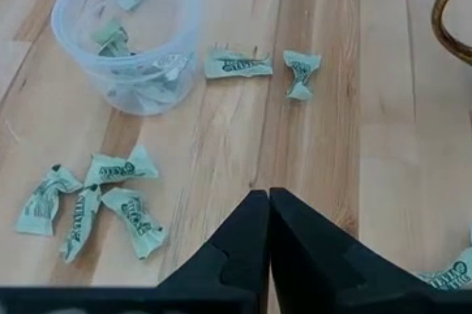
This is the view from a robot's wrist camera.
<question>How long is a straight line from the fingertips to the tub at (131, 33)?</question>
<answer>Around 29.5 cm to the tub at (131, 33).</answer>
